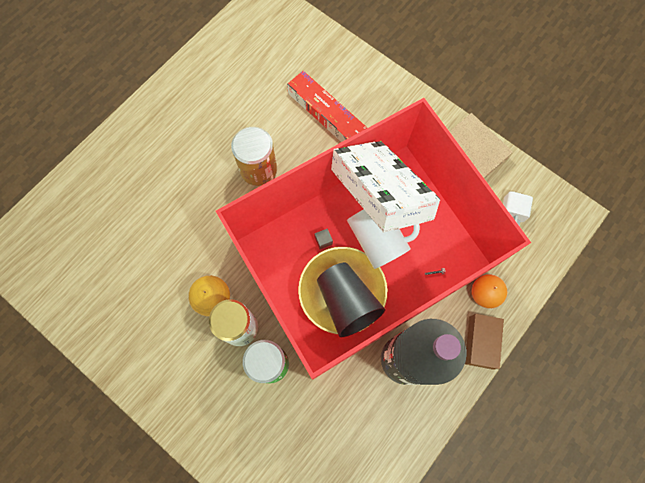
Measured from the camera, the cup at column 348, row 299 is 81cm away.
The vector from the cup at column 348, row 299 to the block at column 323, row 238 has a length of 17cm.
From the viewpoint of this photo, the spot at column 387, row 362 is 83cm away.
Straight-line distance, the can at column 255, row 155 to the spot at column 295, row 134: 16cm.
The spot at column 527, row 2 lies at a distance from the spot at column 605, row 435 of about 151cm.
The spot at column 387, row 362 and the spot at column 504, row 286 are 26cm apart.
